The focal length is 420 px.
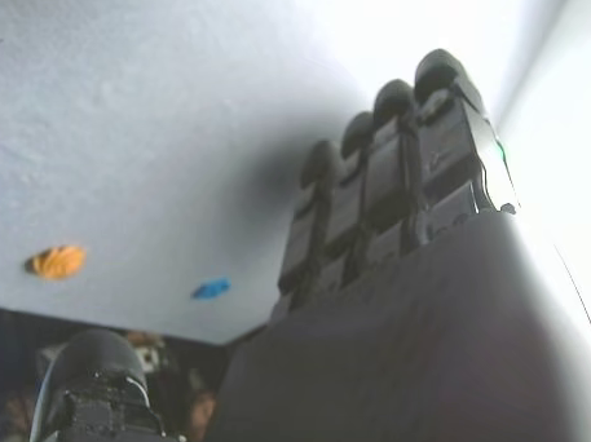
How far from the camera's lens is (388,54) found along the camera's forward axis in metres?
0.357

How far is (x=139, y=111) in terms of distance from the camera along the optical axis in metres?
0.281

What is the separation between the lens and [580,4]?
0.434m

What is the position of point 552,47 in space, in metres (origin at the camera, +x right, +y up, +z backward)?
(0.312, 0.211, -0.497)

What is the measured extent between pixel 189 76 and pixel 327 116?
15.3cm

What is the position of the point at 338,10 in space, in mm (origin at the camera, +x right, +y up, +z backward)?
(29, 142, -287)

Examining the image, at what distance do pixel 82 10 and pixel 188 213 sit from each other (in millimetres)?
239

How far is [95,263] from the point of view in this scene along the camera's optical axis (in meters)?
0.425

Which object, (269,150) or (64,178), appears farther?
(269,150)

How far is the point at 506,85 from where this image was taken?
20.97 inches

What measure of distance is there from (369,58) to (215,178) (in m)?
0.170

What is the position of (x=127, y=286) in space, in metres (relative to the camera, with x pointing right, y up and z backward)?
(-0.194, -0.076, -0.506)

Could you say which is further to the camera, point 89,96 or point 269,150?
point 269,150

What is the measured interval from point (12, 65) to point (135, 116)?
3.02 inches

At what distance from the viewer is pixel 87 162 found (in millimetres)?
299

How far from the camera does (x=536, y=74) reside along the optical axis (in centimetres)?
54.6

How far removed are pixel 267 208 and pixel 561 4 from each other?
38.9 centimetres

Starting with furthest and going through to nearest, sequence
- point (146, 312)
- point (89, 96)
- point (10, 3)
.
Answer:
point (146, 312)
point (89, 96)
point (10, 3)

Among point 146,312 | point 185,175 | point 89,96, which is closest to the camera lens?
point 89,96

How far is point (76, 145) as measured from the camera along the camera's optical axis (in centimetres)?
28.1

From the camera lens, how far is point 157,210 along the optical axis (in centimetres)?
39.3

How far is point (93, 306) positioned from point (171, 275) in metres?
0.091

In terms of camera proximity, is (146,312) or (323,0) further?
(146,312)
